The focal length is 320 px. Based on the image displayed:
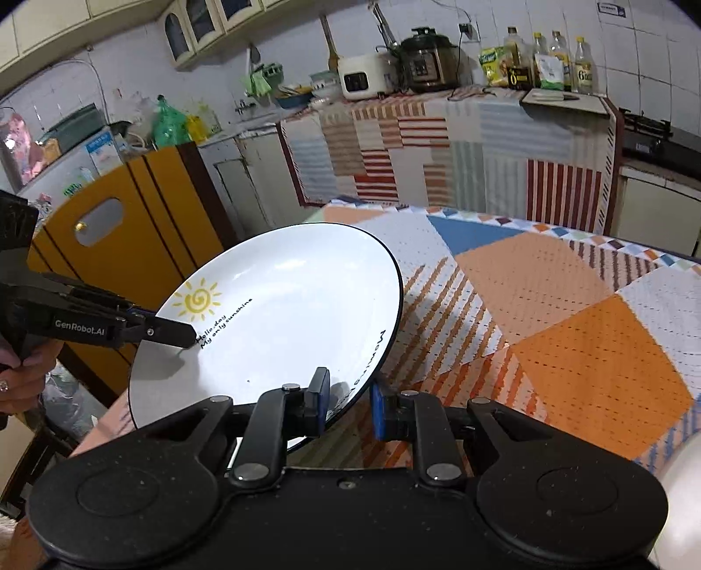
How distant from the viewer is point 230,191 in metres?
1.90

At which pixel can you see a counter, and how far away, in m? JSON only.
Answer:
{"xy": [438, 144], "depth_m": 0.976}

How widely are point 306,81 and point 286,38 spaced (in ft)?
1.00

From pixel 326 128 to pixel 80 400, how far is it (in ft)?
5.01

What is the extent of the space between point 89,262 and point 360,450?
482 millimetres

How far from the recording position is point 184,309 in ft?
0.75

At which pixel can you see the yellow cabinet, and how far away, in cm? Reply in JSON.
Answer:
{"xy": [144, 210], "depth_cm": 43.5}

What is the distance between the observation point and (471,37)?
3.001 ft

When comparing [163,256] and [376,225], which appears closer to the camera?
[376,225]

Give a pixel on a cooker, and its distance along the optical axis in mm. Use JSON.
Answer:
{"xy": [423, 59], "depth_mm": 942}

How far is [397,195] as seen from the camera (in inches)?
48.22

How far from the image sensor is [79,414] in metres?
1.02

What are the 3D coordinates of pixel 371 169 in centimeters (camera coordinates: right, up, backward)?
(9.8, 53.4, -121.0)

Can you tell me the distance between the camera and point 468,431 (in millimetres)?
82

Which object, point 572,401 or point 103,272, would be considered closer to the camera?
point 572,401

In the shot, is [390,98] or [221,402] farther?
[390,98]

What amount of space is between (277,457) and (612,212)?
1.12 m

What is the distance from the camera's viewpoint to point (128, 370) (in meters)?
0.45

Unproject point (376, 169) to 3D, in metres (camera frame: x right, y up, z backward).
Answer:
(0.115, 0.530, -1.193)

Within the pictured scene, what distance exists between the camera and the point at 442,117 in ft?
2.94
